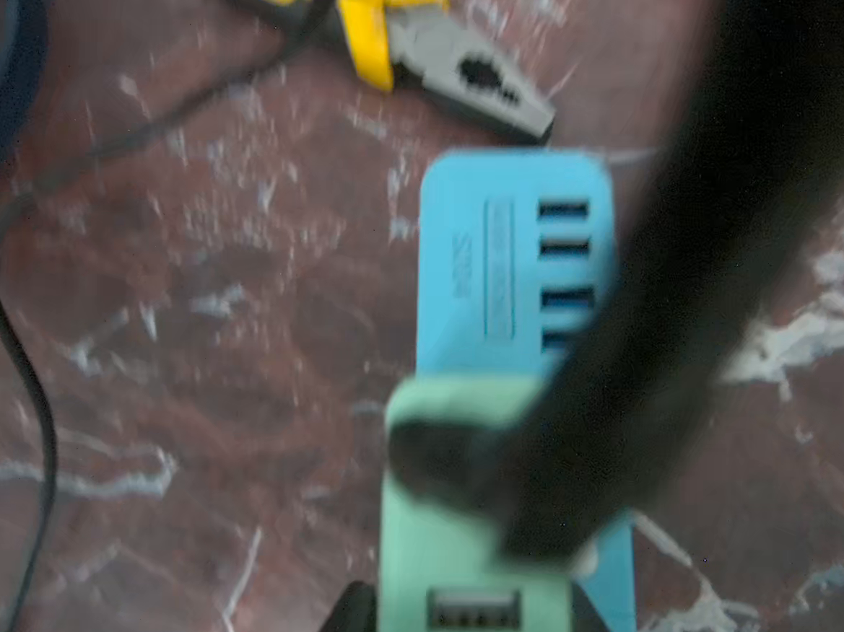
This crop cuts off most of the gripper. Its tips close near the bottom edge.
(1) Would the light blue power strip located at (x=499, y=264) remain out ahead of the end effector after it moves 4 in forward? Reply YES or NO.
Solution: NO
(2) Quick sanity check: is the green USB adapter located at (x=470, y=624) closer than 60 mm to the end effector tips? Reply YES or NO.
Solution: YES
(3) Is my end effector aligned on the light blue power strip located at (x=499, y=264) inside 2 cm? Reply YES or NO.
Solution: NO
